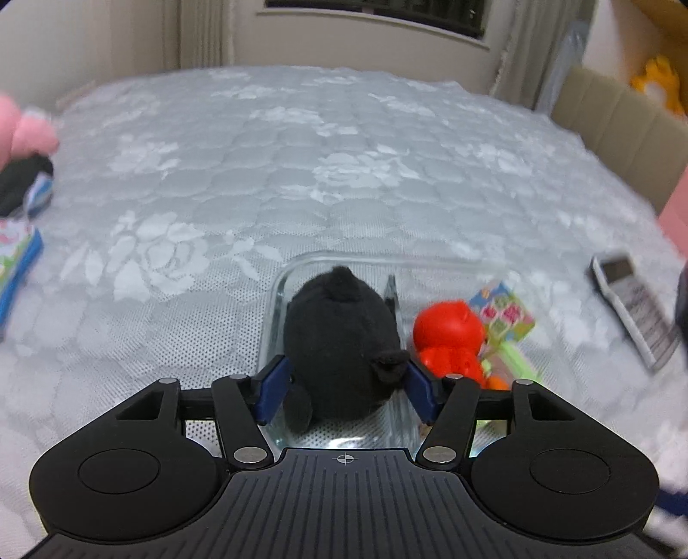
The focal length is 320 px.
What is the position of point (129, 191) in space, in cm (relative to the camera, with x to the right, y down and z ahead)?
(-27.3, -11.7, 33.2)

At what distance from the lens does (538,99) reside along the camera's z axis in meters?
1.578

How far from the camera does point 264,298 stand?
24.6 centimetres

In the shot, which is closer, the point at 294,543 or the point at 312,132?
the point at 294,543

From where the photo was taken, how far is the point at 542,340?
0.826 ft

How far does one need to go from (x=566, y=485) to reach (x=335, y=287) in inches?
5.65

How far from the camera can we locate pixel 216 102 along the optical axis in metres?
0.592

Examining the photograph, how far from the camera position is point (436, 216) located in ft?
1.180

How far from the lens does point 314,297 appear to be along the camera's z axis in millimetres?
175

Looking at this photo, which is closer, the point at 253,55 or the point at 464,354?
the point at 464,354

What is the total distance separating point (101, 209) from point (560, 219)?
0.645 m

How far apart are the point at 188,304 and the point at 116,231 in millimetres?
150

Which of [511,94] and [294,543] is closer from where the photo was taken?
[294,543]

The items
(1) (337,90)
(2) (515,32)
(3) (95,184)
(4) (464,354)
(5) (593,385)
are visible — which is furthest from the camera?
(2) (515,32)

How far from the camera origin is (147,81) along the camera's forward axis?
805mm

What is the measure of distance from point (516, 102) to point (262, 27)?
5.342 feet

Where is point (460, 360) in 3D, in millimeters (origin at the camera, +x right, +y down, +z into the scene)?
(70, 46, 180)

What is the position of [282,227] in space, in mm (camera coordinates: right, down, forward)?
(-60, -56, 310)

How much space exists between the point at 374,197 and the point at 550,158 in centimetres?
56.3

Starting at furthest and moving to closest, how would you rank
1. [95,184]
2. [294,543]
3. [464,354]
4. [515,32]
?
[515,32] → [95,184] → [464,354] → [294,543]

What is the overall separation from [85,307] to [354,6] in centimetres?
208.5

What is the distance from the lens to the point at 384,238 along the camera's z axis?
31.8 cm

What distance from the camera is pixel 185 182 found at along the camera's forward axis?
353 millimetres
